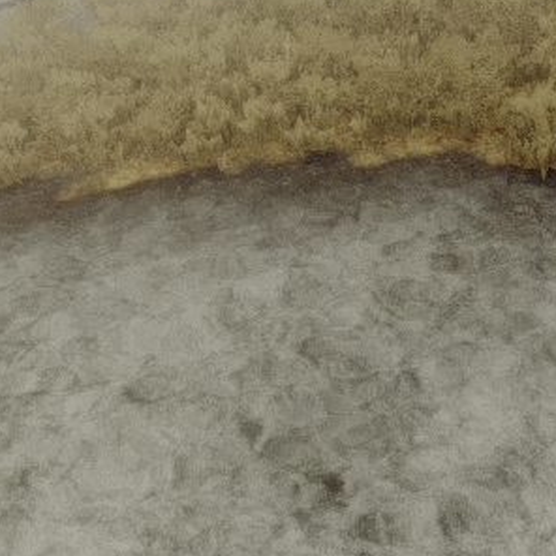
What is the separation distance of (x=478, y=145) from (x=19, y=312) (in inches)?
152

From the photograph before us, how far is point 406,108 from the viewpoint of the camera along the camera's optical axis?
5.17m

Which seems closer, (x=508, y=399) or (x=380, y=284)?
(x=508, y=399)

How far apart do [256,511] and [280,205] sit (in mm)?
2367

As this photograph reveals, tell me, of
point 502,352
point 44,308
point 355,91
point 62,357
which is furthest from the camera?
point 355,91

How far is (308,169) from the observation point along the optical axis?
5156 millimetres

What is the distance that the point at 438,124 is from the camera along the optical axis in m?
5.34

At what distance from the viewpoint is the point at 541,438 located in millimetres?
3329

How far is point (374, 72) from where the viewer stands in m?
5.69

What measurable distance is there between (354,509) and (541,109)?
10.2 feet

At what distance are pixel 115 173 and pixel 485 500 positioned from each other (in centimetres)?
394

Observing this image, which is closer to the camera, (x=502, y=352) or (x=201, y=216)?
(x=502, y=352)

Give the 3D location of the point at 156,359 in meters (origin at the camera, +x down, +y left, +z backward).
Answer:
(0.48, 0.79, -3.91)

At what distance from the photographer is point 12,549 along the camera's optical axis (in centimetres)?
318

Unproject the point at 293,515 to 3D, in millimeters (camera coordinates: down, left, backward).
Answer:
(1082, -45, -3181)

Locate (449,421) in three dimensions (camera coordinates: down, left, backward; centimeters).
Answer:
(69, -85, -345)

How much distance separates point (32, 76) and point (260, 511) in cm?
602

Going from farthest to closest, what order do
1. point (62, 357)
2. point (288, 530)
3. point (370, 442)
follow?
point (62, 357) → point (370, 442) → point (288, 530)

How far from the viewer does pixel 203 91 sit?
19.8 feet

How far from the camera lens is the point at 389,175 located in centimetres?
496

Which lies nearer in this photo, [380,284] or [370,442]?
[370,442]

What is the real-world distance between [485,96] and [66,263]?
3.76 m

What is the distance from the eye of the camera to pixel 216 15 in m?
8.25
